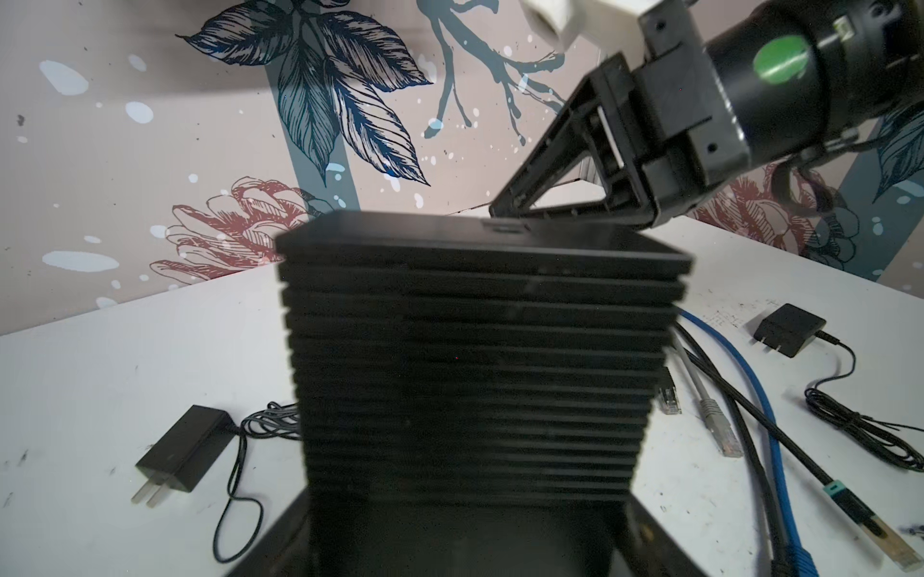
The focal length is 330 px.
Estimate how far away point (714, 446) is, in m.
0.252
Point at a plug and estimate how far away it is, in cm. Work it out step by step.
Pixel: (178, 459)
Opposite edges: (160, 439), (201, 477)
Size in the image = √((201 − 160)² + (477 − 439)²) = 56 px
Physical size ≈ 4.0 cm
Distance = focal length × physical size / size in the image = 330 × 4.0 / 56 = 23.6 cm
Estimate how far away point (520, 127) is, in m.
0.686
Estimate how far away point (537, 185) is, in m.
0.179
